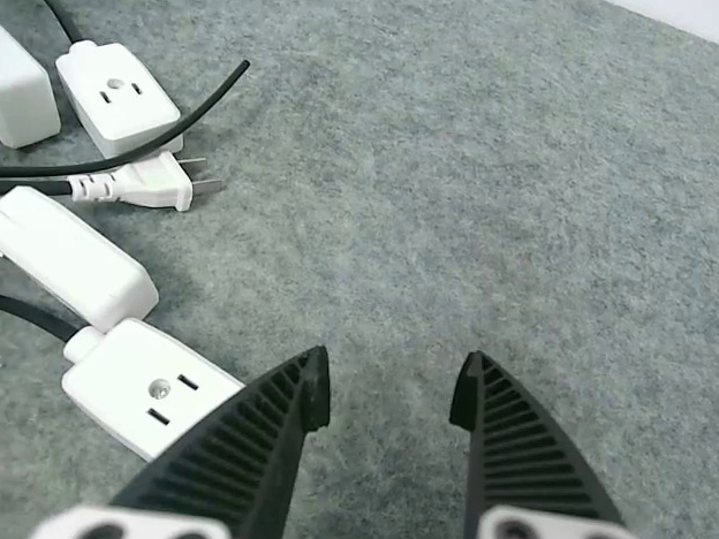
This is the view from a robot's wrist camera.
**Which is farther from the spot the photo was taken from, the surface at x=115, y=100 or the surface at x=607, y=154?
1. the surface at x=115, y=100 2. the surface at x=607, y=154**
2

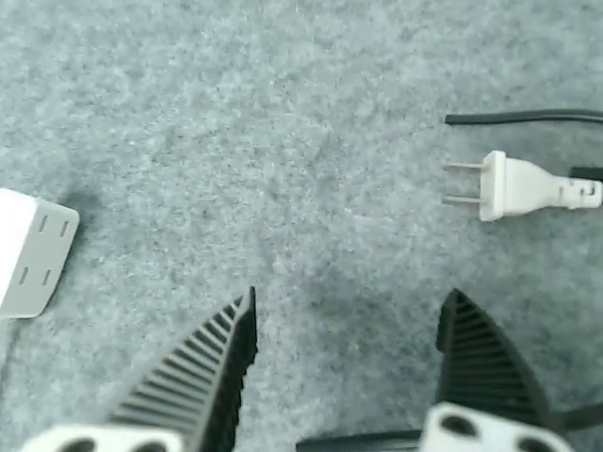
**Which is farther from the spot the photo was taken from, the surface at x=354, y=328 or the surface at x=439, y=84?
1. the surface at x=439, y=84 2. the surface at x=354, y=328**
1

